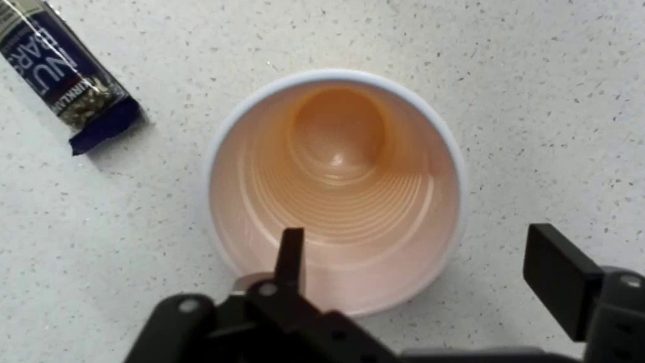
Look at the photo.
Q: How far is the spot at pixel (573,97) from me, looking through this camera in centimeters?
A: 26.0
Q: Measure the straight-line distance from the spot at pixel (516,97) to the spot at pixel (511,125). Answer in centimeters.
A: 1.6
Q: What's the distance to the spot at pixel (511,125) from the camera position in centimeters?
A: 26.7
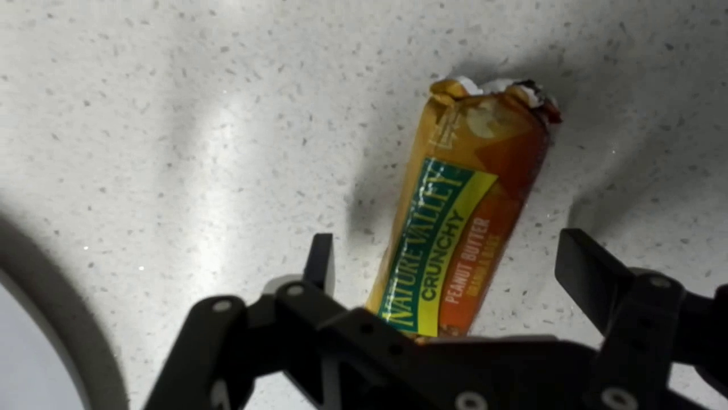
Q: How far is the spot at pixel (418,242) from me, looking through this camera in centimeters?
A: 14.5
Q: Measure the straight-line distance from the spot at pixel (552,312) to the spot at pixel (17,61). Answer in centimeters.
A: 24.0
Q: What's the distance to the spot at pixel (296,24) from the camera position in centimeters?
A: 14.9
